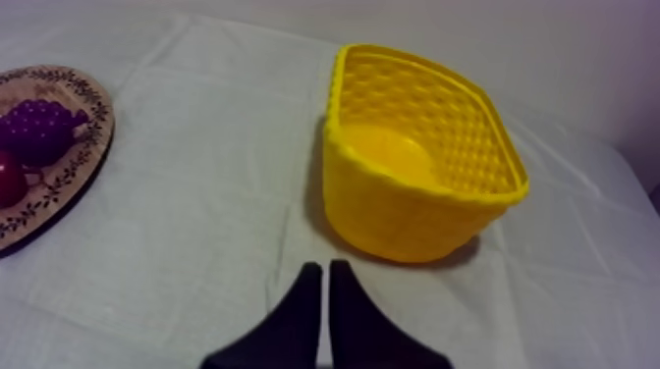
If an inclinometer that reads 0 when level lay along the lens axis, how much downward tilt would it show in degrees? 44
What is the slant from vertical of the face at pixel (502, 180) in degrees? 10
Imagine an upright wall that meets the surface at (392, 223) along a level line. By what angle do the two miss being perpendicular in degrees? 82
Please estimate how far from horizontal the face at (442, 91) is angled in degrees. 81
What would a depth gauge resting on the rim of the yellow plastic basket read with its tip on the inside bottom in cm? 11
